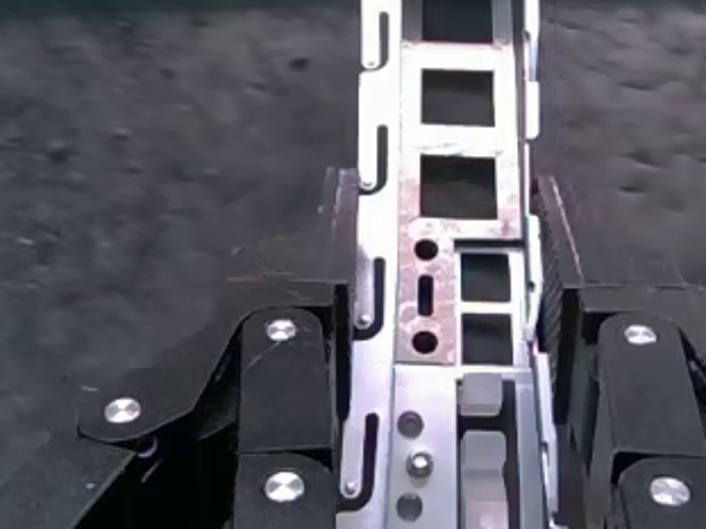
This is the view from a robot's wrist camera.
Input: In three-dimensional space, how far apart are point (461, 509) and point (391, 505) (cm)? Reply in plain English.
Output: The distance separating point (461, 509) and point (391, 505) is roughly 1.0 cm.
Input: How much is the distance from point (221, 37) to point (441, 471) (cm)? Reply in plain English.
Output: A string stretched from point (221, 37) to point (441, 471) would measure 10.6 cm.
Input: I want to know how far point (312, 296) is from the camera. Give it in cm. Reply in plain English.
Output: From the viewpoint of this photo, point (312, 296) is 12.4 cm away.
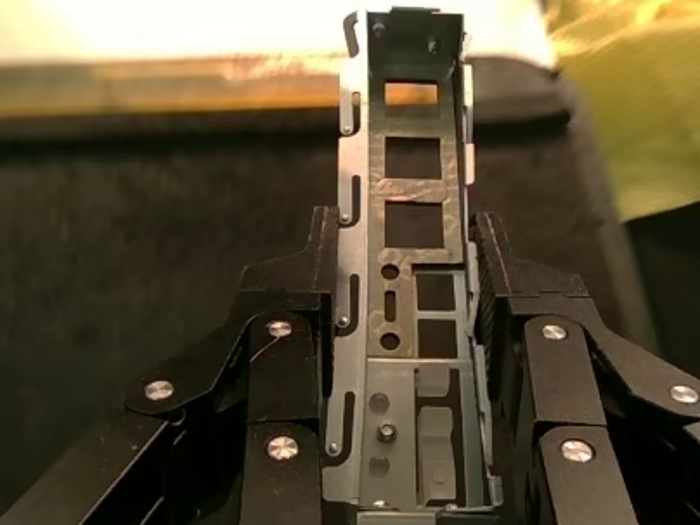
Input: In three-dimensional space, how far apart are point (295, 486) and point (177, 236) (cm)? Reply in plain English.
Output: The distance separating point (295, 486) and point (177, 236) is roughly 33.9 cm.
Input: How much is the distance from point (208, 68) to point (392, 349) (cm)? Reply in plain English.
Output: A string stretched from point (208, 68) to point (392, 349) would measure 37.6 cm.
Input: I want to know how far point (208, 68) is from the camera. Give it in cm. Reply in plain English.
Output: From the viewpoint of this photo, point (208, 68) is 47.3 cm away.
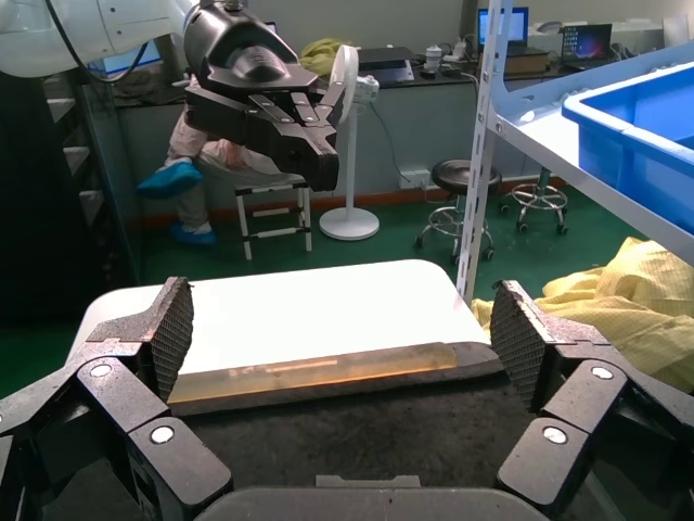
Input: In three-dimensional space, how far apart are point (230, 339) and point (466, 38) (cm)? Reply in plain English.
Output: The distance separating point (230, 339) and point (466, 38) is roughly 288.8 cm.
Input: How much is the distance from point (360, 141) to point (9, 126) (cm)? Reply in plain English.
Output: A string stretched from point (360, 141) to point (9, 126) would measure 163.1 cm.
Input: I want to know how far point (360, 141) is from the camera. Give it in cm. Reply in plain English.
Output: From the viewpoint of this photo, point (360, 141) is 258.0 cm away.
